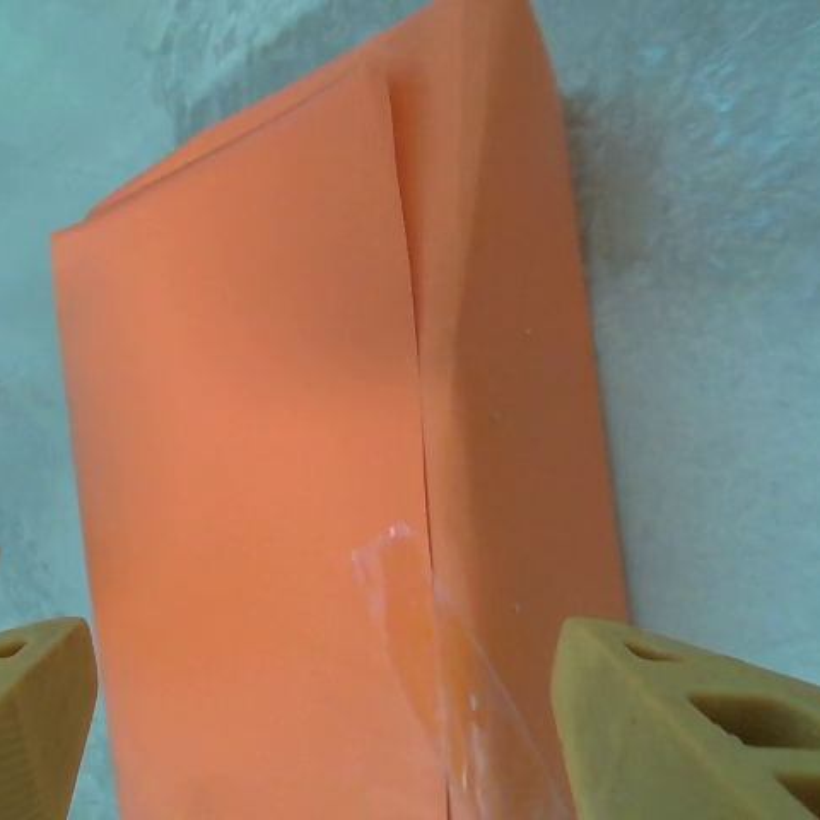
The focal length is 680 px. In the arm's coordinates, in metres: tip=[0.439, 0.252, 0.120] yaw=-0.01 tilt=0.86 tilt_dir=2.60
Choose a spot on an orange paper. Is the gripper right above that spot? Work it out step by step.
Orange paper: at (327, 323)
Spot straight below the gripper: (490, 578)
Offset right in the image ≈ -0.033 m
Offset up in the image ≈ 0.047 m
Image right, in the arm's axes = (cos(yaw), sin(yaw)) = (cos(-0.01), sin(-0.01)) = (1.000, -0.010)
Image up, in the arm's axes = (-sin(yaw), cos(yaw)) = (0.010, 1.000)
Move = offset right × image right + offset up × image up = -0.033 × (1.000, -0.010) + 0.047 × (0.010, 1.000) = (-0.033, 0.047) m
New position = tip + move = (0.439, 0.252) + (-0.033, 0.047) = (0.406, 0.299) m
Distance to move = √((-0.033)² + 0.047²) = 0.057 m
Lined up (within 0.02 m)? 0.057 ≥ 0.02, so no
